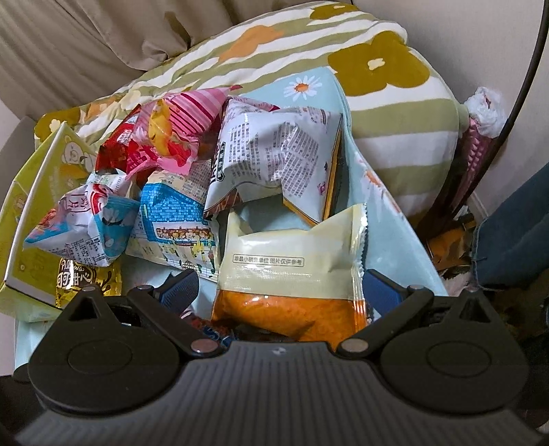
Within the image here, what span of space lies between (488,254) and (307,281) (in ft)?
1.281

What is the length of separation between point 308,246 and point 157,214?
0.132 metres

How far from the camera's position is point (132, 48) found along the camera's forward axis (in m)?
0.970

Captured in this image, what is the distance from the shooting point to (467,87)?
1.867 feet

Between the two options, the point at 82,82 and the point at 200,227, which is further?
the point at 82,82

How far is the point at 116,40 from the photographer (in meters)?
0.875

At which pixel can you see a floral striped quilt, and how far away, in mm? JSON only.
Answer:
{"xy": [394, 100], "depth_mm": 476}

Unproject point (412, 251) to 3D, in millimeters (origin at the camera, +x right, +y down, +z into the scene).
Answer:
(75, 22, 128)

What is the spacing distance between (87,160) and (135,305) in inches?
16.87

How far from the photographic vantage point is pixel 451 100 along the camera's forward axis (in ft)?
1.462

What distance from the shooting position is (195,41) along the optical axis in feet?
3.572

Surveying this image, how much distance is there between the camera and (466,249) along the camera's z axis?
22.33 inches

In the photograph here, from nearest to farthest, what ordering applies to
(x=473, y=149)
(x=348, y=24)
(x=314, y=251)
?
(x=314, y=251) → (x=473, y=149) → (x=348, y=24)

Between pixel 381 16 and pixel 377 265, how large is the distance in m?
1.206

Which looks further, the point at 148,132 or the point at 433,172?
the point at 433,172

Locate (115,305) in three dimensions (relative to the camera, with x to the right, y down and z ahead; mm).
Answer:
(-61, 34, 77)

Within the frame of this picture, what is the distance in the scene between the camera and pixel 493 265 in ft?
0.987

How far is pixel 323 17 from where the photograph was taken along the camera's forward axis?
0.766 meters
